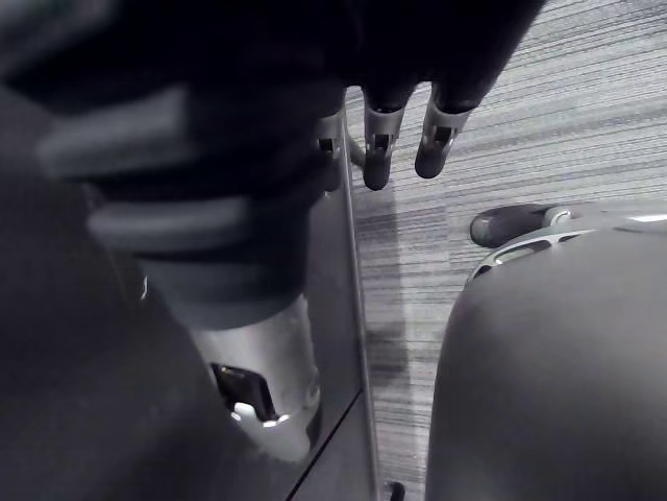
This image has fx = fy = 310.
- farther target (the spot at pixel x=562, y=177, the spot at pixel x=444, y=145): the spot at pixel x=562, y=177
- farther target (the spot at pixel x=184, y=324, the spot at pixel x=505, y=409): the spot at pixel x=505, y=409
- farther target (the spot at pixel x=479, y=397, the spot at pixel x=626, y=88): the spot at pixel x=626, y=88
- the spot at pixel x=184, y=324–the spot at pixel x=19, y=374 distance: 6 cm
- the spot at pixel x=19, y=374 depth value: 8 cm
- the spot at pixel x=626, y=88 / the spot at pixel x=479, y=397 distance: 61 cm
